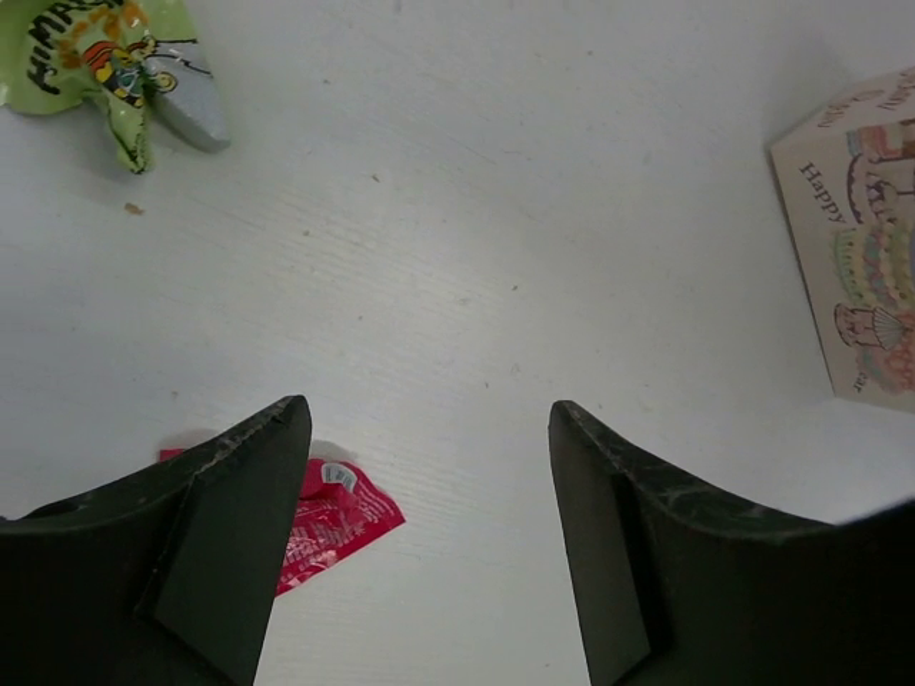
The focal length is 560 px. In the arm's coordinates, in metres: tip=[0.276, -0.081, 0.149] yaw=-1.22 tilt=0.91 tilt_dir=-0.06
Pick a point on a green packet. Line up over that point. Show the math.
Green packet: pixel (100, 65)
Spot straight below the gripper: (312, 364)
Gap right in the image ≈ -0.080 m
Gap up in the image ≈ 0.111 m
Image right, in the arm's axes = (cos(yaw), sin(yaw)) = (cos(-1.22), sin(-1.22)) = (0.344, -0.939)
Image up, in the arm's axes = (-sin(yaw), cos(yaw)) = (0.939, 0.344)
Move = gap right · image right + gap up · image up = -0.080 · (0.344, -0.939) + 0.111 · (0.939, 0.344) = (0.077, 0.113) m
Goal = tip + move = (0.276, -0.081) + (0.077, 0.113) = (0.353, 0.032) m
Length of the move = √(0.077² + 0.113²) = 0.137 m
Lined up before moving (within 0.02 m)? 0.137 ≥ 0.02, so no
